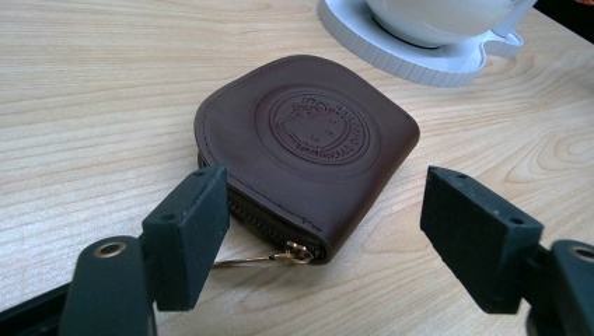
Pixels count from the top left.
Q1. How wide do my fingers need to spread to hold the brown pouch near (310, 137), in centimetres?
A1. Just about 8.6 cm.

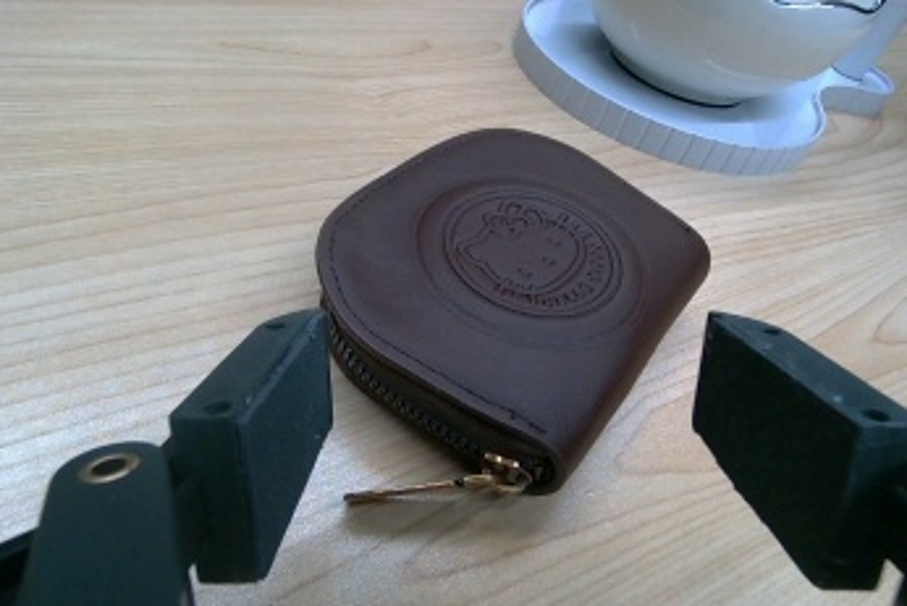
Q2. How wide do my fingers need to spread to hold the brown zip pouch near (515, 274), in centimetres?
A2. Just about 8.5 cm.

